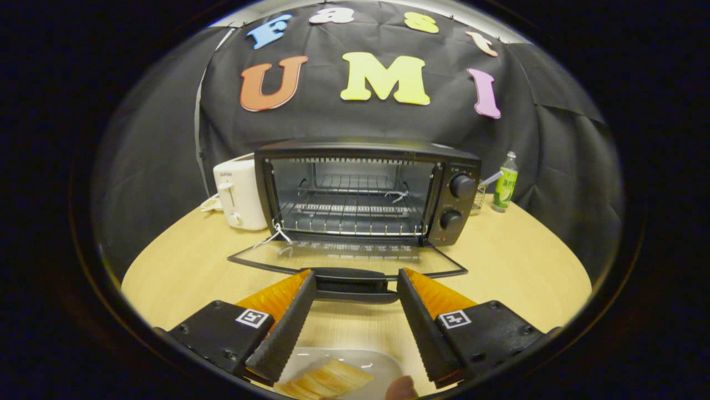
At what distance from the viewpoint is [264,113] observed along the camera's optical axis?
0.543 m

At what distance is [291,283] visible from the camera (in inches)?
4.68

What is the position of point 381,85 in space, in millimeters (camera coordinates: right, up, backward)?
(82, 520, -526)

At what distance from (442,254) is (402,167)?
235 mm

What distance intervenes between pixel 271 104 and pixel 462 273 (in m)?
0.815

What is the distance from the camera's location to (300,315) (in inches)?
3.66

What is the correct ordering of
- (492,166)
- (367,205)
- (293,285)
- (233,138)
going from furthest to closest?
(492,166) > (233,138) > (367,205) > (293,285)

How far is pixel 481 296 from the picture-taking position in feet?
0.597

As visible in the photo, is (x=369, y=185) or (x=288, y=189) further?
(x=369, y=185)

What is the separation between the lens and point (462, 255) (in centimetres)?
26.8

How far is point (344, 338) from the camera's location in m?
0.151

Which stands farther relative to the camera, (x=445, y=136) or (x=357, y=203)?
(x=445, y=136)

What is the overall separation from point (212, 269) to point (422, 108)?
0.816 meters

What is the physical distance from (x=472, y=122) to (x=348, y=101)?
0.505 m

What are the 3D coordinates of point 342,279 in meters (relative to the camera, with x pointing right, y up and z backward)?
(-0.015, -0.071, -0.144)

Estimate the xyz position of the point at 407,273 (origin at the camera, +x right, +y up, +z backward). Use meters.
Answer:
(0.039, -0.062, -0.135)

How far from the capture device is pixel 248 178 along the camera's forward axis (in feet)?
0.887

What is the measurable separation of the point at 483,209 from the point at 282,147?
1.633ft

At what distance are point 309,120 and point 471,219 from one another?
62.2 centimetres

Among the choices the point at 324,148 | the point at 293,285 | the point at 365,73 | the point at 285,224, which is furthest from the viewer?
the point at 365,73

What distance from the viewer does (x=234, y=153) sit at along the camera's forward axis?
0.598 m

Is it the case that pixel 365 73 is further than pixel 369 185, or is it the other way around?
pixel 365 73

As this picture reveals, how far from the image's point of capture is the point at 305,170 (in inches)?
15.17
